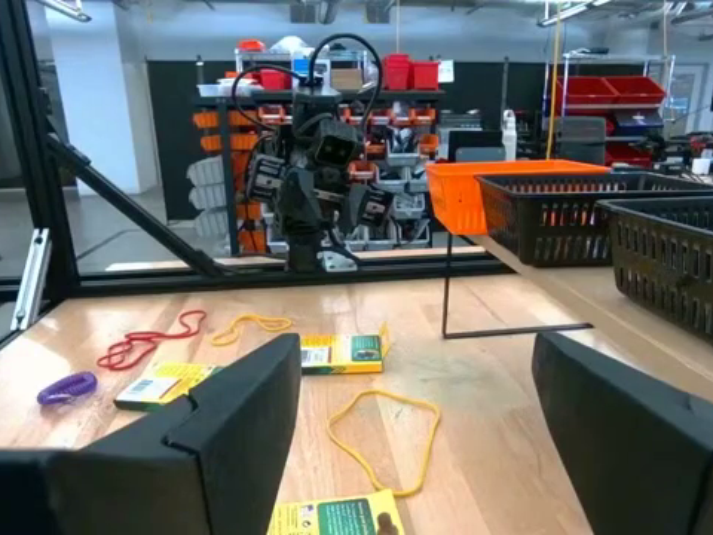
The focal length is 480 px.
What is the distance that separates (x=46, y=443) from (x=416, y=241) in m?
2.302

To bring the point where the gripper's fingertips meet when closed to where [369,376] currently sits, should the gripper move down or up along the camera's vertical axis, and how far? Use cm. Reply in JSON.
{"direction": "down", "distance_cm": 9.3}

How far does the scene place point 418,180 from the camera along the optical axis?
254.3 cm

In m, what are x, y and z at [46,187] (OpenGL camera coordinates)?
(-0.435, 0.112, -0.689)

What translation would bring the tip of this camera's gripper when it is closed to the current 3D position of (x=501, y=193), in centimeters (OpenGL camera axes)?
(9.2, 7.3, -24.2)

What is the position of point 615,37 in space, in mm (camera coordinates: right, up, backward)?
(2423, 2143, -4436)

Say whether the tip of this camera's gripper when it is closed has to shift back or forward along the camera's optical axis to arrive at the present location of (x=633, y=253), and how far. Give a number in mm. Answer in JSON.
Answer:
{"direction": "forward", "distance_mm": 146}

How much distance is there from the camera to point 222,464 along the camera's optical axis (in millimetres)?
66

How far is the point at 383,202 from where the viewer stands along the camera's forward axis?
632 mm

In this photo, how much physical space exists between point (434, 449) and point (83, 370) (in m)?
0.380

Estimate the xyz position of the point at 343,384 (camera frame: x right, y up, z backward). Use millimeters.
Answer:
(-12, -116, -481)

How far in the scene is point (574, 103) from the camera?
402.3 cm

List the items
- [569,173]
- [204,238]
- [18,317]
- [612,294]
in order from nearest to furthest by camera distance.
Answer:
[612,294], [569,173], [18,317], [204,238]

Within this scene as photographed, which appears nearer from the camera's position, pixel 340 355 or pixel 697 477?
pixel 697 477

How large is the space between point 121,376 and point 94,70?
200.04 inches

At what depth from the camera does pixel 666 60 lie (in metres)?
4.369

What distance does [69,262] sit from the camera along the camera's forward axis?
726mm

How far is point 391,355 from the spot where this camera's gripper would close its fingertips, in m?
0.437

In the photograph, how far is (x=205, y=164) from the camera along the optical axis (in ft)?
10.138

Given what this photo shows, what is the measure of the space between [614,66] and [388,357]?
16.076 ft

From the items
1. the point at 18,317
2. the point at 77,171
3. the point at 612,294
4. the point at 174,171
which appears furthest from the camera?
the point at 174,171

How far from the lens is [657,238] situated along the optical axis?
0.231 m

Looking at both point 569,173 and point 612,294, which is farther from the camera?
point 569,173

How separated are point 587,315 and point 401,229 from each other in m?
2.362

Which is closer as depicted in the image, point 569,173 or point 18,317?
point 569,173

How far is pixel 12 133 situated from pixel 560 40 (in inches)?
192.99

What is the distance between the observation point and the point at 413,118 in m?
2.623
